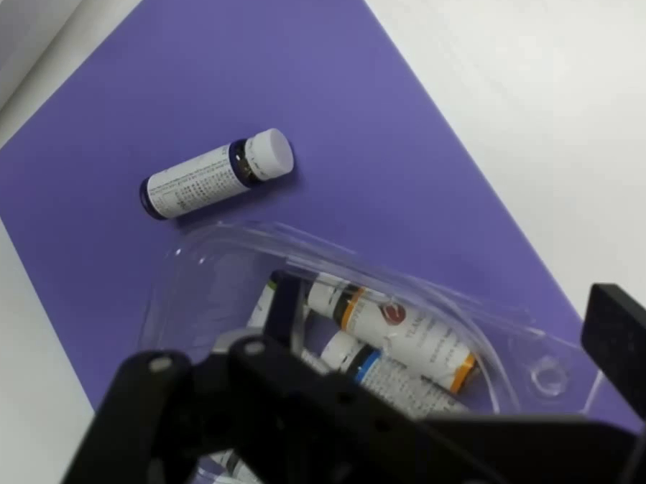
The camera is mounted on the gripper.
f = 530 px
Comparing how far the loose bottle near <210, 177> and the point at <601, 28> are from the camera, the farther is the loose bottle near <210, 177>.
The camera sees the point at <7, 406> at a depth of 35.8 cm.
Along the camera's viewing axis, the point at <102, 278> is 32.0 cm out.
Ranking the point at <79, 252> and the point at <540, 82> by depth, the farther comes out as the point at <79, 252>.
